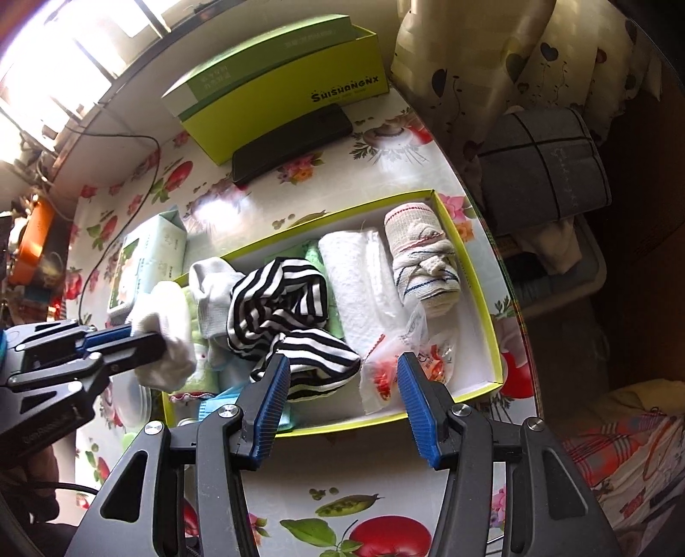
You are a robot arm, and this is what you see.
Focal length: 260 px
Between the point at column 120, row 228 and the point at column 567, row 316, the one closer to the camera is the point at column 120, row 228.
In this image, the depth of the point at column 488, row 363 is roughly 6.1 inches.
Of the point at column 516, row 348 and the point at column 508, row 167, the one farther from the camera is the point at column 508, row 167.
